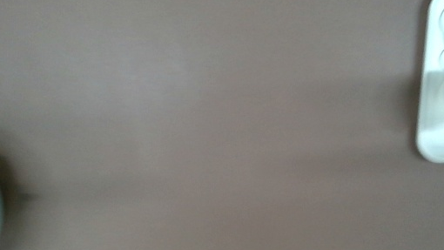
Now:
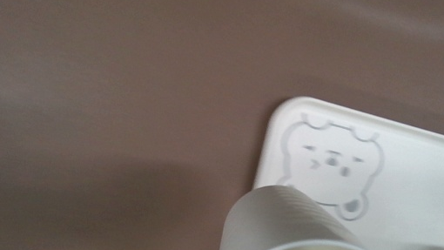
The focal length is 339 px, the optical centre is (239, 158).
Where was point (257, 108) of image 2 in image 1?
[415, 2]
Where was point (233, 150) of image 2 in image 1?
[403, 38]
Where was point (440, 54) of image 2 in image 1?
out of view
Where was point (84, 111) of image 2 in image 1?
[298, 39]
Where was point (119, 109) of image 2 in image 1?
[320, 31]
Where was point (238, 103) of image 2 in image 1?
[400, 2]
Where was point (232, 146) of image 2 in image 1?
[402, 35]
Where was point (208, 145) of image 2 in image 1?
[384, 39]
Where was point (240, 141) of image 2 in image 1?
[407, 30]
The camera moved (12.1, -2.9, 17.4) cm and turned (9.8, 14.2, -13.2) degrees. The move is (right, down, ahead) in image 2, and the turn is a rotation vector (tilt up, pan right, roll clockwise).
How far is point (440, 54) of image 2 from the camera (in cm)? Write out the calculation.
Match in image 1: out of view, so can't triangulate
Estimated depth: about 33.0 cm
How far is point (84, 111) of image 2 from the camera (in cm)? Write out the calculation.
Match in image 1: (298, 39)
Lens distortion: small
With the camera's turn undone = (298, 39) rotated by (-9.8, -14.2, 13.2) degrees = (231, 108)
Shift in x = 231 - 84 = 147 px
Pixels from centre = 231 - 239 = -8 px
Depth = (focal length * move right - pixels from centre * move ahead) / shift = (339 * 12.1 - (-8) * 17.4) / 147 = (4101.9 - (-139.2)) / 147 = 4241.1 / 147 = 28.9 cm
